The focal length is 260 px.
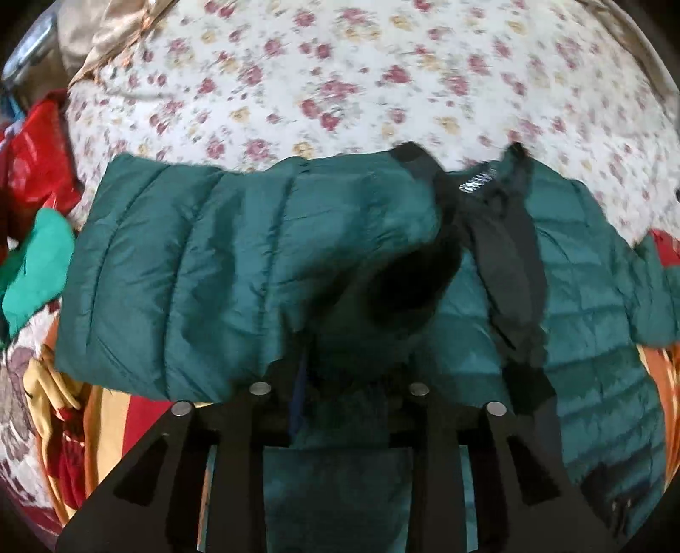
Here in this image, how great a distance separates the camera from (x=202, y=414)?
0.221ft

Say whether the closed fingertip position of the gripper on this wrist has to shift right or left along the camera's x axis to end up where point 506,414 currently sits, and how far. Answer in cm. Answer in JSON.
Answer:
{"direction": "right", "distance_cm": 5.2}

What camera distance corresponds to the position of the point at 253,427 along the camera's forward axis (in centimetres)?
6.3

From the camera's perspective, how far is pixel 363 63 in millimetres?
218

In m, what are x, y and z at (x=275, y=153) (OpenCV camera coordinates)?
(-0.070, -0.144, 0.272)

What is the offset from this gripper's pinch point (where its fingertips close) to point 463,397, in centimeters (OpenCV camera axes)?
(8.1, 4.1, 1.1)

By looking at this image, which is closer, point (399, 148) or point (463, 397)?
point (463, 397)

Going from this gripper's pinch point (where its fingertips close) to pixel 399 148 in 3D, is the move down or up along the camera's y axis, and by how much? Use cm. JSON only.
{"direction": "up", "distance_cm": 16.0}

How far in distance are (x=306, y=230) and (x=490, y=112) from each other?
27.0 centimetres

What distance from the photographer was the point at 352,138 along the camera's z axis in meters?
0.260

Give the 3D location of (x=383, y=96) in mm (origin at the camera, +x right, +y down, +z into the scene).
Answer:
(52, -202, 236)

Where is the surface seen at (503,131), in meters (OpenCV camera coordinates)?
(0.202, -0.179, 0.234)

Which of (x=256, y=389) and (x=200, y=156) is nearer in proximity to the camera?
(x=256, y=389)

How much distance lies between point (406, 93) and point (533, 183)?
0.170 metres

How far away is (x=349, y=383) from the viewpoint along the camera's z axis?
112mm

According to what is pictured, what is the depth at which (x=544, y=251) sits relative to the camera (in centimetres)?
18.4

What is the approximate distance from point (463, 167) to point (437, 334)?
0.673 ft

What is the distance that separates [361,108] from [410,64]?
0.271 feet

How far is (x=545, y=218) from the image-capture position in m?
0.197

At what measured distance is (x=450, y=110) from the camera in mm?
234

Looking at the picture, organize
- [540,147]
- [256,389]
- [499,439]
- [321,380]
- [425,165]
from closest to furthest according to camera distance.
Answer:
[499,439] < [256,389] < [321,380] < [425,165] < [540,147]

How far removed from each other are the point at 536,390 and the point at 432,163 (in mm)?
202

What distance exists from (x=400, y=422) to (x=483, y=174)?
23.8 cm

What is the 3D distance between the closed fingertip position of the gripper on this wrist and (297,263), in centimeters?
5.8

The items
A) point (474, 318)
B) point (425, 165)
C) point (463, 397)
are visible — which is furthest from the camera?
point (425, 165)

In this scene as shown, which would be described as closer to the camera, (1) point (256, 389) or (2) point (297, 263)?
(1) point (256, 389)

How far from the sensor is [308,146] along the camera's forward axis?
26.7 cm
